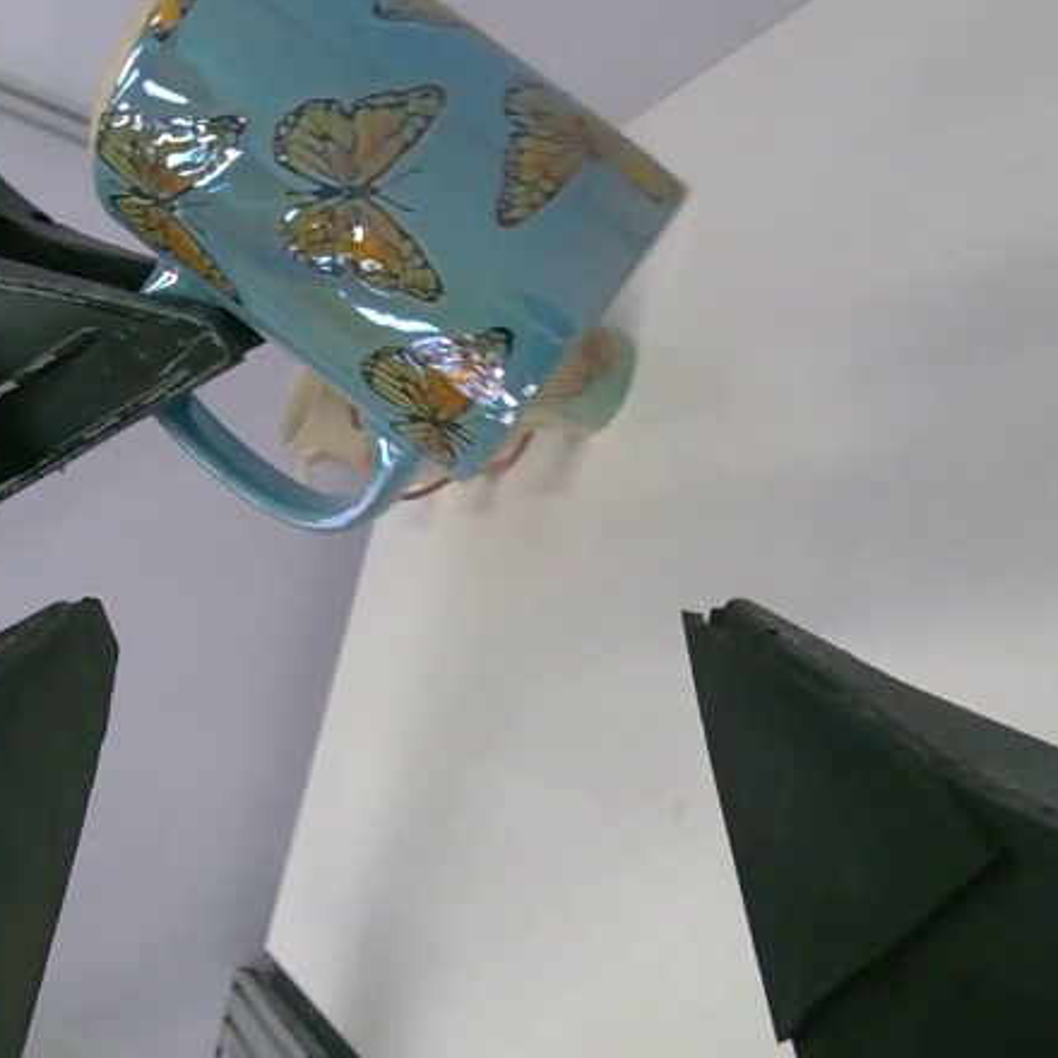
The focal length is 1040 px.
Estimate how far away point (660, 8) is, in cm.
65.5
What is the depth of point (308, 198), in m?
0.206
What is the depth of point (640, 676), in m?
0.567
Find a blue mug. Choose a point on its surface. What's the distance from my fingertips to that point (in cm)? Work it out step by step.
Where the fingertips would meet: at (401, 615), depth: about 14.9 cm
Blue mug: at (376, 193), depth: about 20.5 cm
Ahead = object depth - fingertip depth = 20.5 - 14.9 = 5.6 cm
Right of the fingertips: about -0.6 cm
Down from the fingertips: about -7.6 cm
Distance = sqrt(ahead^2 + right^2 + down^2) = sqrt(5.6^2 + (-0.6)^2 + (-7.6)^2) = 9.5 cm
